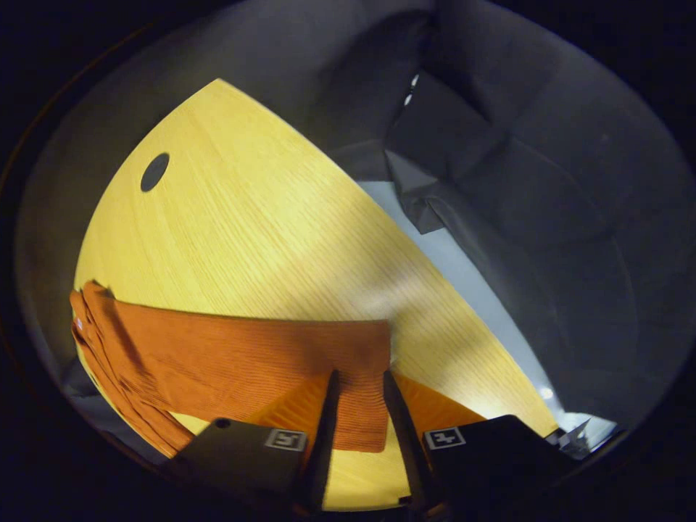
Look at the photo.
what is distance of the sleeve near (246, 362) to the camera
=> 136 millimeters
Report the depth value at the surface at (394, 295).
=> 139 millimeters
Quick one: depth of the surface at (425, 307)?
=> 137 millimeters
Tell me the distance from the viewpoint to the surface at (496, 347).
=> 129 millimeters
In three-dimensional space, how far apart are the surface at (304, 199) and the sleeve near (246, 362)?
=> 132 millimeters
